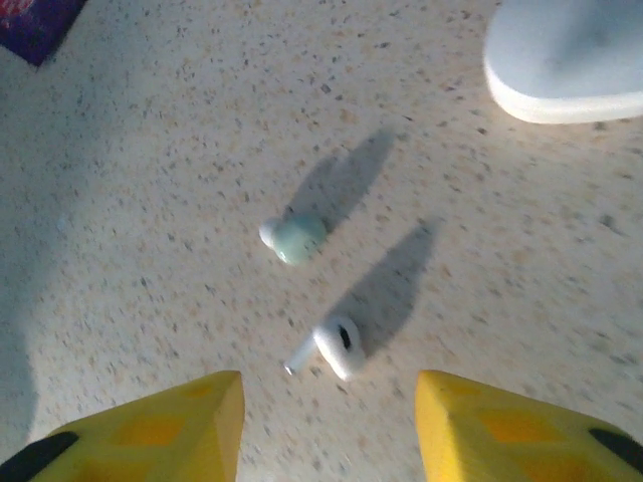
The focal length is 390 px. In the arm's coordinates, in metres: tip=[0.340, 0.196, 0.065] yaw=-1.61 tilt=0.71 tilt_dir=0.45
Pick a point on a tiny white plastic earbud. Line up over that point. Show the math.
Tiny white plastic earbud: at (336, 336)
Where the gripper would land: (384, 362)
Error right in the picture ≈ -0.012 m
Error up in the picture ≈ 0.010 m
Picture right, in the arm's axes = (cos(yaw), sin(yaw)) = (cos(-1.61), sin(-1.61)) = (-0.039, -0.999)
Picture up, in the arm's axes = (-sin(yaw), cos(yaw)) = (0.999, -0.039)
Move = error right · picture right + error up · picture up = -0.012 · (-0.039, -0.999) + 0.010 · (0.999, -0.039) = (0.010, 0.012) m
New position = tip + move = (0.340, 0.196) + (0.010, 0.012) = (0.350, 0.208) m
Distance to move = √(0.010² + 0.012²) = 0.016 m
Lined up before moving (within 0.02 m)? 0.016 < 0.02, so yes
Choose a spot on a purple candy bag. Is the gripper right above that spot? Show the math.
Purple candy bag: at (34, 25)
Where the gripper would land: (384, 362)
Error right in the picture ≈ -0.190 m
Error up in the picture ≈ 0.181 m
Picture right, in the arm's axes = (cos(yaw), sin(yaw)) = (cos(-1.61), sin(-1.61)) = (-0.039, -0.999)
Picture up, in the arm's axes = (-sin(yaw), cos(yaw)) = (0.999, -0.039)
Move = error right · picture right + error up · picture up = -0.190 · (-0.039, -0.999) + 0.181 · (0.999, -0.039) = (0.188, 0.183) m
New position = tip + move = (0.340, 0.196) + (0.188, 0.183) = (0.528, 0.379) m
Distance to move = √(0.188² + 0.183²) = 0.262 m
Lined up (within 0.02 m)? 0.262 ≥ 0.02, so no
